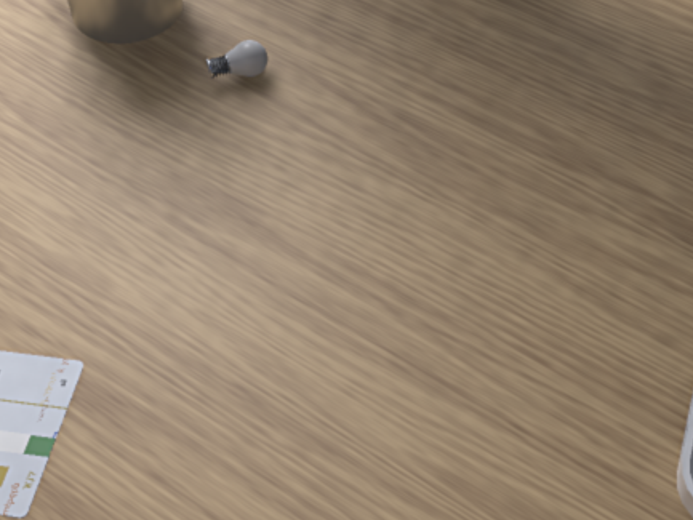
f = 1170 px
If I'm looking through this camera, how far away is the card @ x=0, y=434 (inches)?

Around 22.0 inches

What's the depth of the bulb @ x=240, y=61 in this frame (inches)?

Around 27.5 inches

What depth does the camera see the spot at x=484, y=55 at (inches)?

Around 28.3 inches

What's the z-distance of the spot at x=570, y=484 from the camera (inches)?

Around 20.9 inches

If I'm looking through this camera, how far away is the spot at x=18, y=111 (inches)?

Around 27.6 inches

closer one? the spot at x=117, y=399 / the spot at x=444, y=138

The spot at x=117, y=399

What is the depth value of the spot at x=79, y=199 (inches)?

Around 25.7 inches

